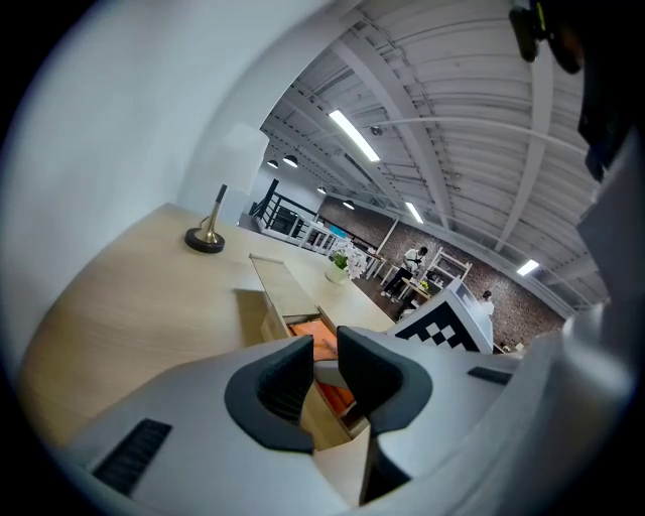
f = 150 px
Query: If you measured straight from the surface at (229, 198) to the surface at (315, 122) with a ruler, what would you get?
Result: around 259.5 centimeters
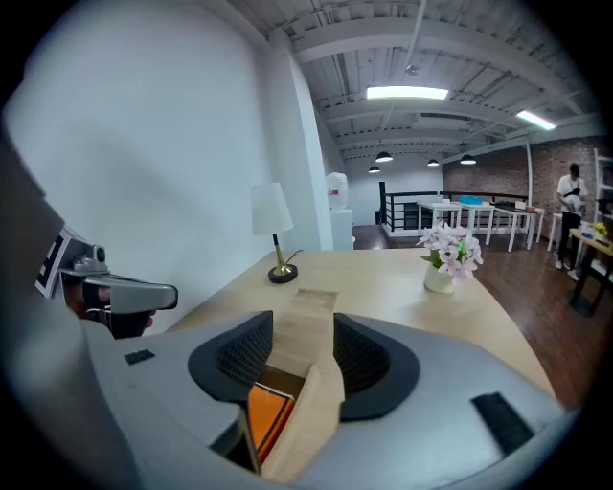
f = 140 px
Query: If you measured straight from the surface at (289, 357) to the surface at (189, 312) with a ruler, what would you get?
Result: around 46.5 centimeters
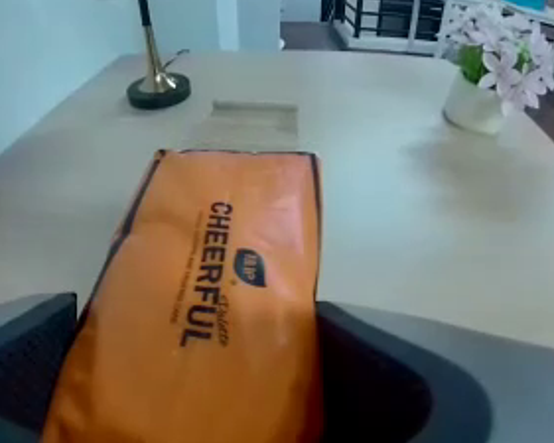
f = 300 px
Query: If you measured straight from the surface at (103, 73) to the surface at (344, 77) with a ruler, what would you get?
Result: around 58.2 centimeters
